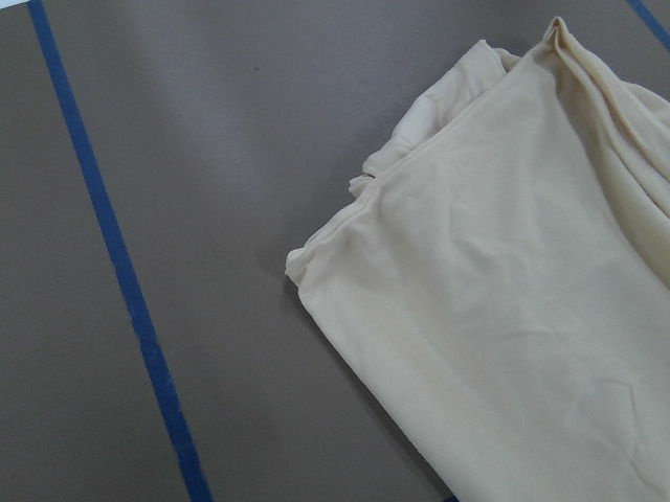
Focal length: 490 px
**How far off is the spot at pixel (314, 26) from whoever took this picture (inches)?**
Roughly 13.3 in.

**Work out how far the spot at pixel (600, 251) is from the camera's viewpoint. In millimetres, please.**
Around 289 mm.

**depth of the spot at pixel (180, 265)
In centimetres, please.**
27.8 cm, roughly.

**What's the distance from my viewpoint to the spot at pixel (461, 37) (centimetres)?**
Depth: 34.0 cm.

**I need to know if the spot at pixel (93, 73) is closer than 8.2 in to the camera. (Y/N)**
N

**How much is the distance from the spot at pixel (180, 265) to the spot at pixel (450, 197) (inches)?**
I get 6.5 in.

